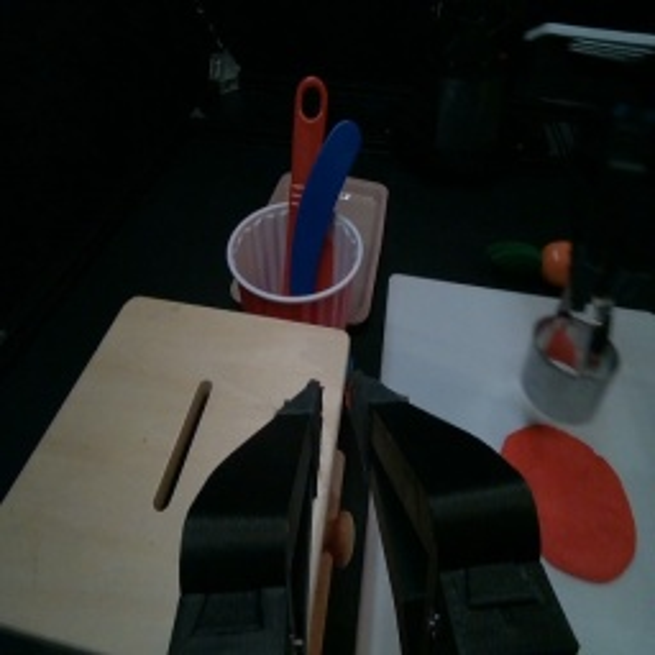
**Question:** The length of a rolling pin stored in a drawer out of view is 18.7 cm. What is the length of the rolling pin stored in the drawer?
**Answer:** The rolling pin is 18.7 cm long.

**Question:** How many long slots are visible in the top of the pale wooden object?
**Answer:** One slot

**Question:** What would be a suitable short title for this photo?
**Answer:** Gripper Above a Dimly Lit Work Surface

**Question:** dist the pale wooden box at (154, 474) to the red cup at (321, 313), in cm? Format: JSON
**Answer:** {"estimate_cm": 12.5}

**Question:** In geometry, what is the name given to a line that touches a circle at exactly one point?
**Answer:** A line that touches a circle at exactly one point is called a tangent.

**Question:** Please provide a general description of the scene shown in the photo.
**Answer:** Two black gripper fingers extend over a dark surface, between a pale wooden object on the left and a white board on the right. The board holds a flat red piece and a grey cylindrical object, while a cup containing a red-handled utensil and a blue one stands farther back. The surroundings are dimly lit.

**Question:** Estimate the distance between the camera and the red cup at (321, 313). Measure in cm. Format: JSON
**Answer:** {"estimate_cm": 26.6}

